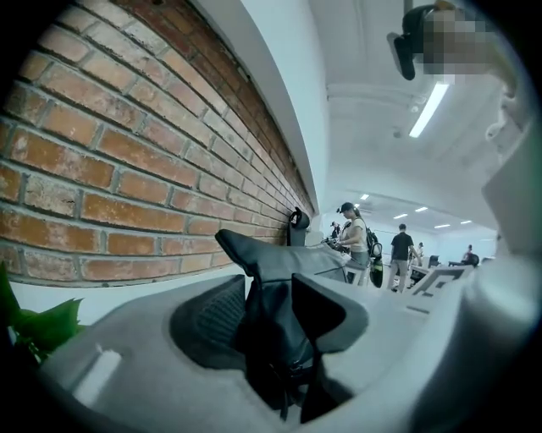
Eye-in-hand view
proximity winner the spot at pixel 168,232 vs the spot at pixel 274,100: spot at pixel 168,232
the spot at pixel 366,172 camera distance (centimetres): 233
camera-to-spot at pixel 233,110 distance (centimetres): 34
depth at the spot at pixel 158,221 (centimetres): 23
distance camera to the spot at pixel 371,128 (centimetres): 166
